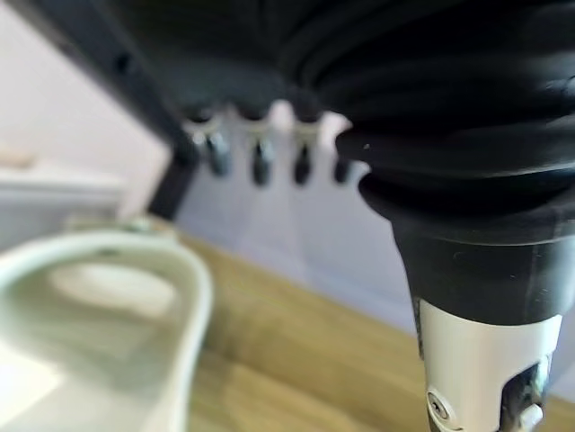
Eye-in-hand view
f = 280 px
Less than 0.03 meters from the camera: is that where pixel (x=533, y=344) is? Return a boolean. False
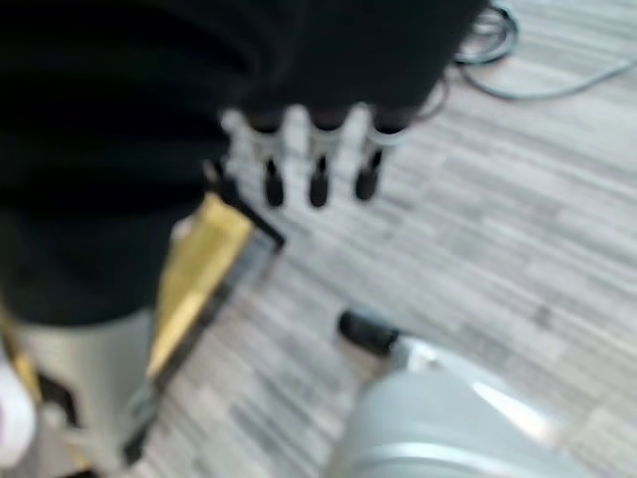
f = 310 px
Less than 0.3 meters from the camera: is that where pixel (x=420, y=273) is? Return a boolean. False
